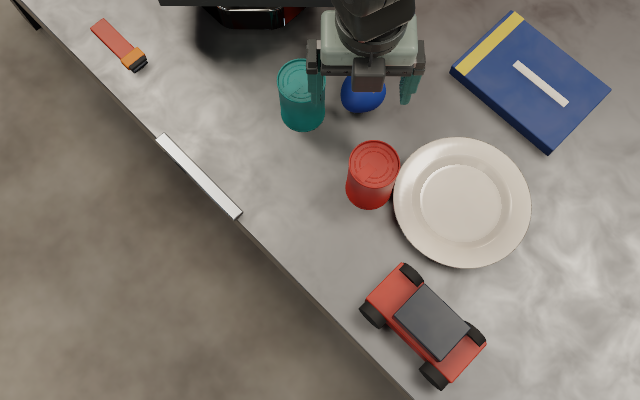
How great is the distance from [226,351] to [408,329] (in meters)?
0.956

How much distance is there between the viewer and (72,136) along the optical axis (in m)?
1.736

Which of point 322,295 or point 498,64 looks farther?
point 498,64

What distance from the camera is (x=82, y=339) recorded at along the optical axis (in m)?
1.560

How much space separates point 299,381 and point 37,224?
2.749 ft

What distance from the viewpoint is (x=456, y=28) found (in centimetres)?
87.4

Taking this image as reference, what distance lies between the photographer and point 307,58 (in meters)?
0.636

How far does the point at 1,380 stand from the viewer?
152.8 centimetres

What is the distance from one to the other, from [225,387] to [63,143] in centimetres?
83.8

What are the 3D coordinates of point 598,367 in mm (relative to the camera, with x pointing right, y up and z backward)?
(339, -204, -728)

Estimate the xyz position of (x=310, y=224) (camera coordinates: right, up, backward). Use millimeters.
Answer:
(-12, -32, -782)

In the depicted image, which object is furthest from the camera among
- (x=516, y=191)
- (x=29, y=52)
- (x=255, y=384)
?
(x=29, y=52)

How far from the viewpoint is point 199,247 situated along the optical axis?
1.637 meters

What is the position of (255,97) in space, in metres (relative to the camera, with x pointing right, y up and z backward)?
(-0.090, 0.143, -0.838)

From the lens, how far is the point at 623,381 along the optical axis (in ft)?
2.374

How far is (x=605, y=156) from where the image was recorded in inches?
32.02

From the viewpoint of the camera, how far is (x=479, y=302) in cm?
75.2

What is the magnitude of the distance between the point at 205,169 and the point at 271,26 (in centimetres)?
23.0

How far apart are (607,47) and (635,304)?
37.0cm

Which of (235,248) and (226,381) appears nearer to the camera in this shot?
(226,381)

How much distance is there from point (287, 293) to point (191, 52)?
0.877m

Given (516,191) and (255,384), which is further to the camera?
(255,384)

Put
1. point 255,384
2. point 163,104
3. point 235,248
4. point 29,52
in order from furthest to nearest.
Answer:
point 29,52 > point 235,248 > point 255,384 > point 163,104
